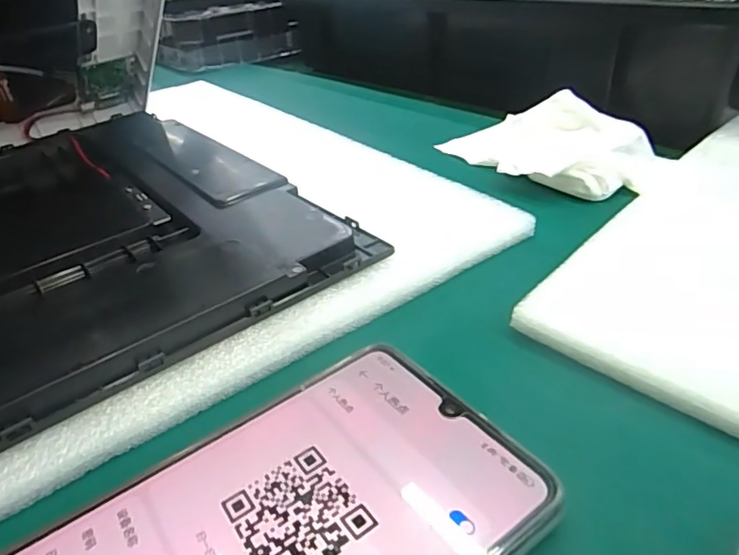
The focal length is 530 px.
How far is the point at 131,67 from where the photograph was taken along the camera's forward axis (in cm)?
35.9

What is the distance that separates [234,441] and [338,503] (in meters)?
0.035

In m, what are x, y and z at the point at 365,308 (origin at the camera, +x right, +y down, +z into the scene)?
(-0.002, 0.011, 0.197)

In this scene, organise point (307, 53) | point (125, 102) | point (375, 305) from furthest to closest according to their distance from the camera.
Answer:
point (307, 53), point (125, 102), point (375, 305)

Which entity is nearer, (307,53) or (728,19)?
(728,19)

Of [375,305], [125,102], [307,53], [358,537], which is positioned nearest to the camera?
[358,537]

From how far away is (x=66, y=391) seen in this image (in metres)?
0.151

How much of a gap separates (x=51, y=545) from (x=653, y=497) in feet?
0.489

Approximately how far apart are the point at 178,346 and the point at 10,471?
0.058 meters

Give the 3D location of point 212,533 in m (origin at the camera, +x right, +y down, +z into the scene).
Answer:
(-0.038, 0.061, 0.122)

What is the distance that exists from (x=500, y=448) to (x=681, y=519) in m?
0.044

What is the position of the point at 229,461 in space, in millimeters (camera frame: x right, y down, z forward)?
(-38, 49, 138)

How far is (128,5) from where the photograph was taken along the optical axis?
30.3 centimetres

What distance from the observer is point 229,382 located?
0.168m

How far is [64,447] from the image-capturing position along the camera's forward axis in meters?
0.143

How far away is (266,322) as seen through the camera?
18.5 cm

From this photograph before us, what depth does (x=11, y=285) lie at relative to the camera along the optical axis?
7.77 inches

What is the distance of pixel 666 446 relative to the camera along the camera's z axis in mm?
153

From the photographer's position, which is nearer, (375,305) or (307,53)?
(375,305)

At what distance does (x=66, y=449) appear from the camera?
143mm

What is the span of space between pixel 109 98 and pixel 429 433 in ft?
1.197

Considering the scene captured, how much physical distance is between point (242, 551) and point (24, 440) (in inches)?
3.04

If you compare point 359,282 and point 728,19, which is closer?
point 359,282
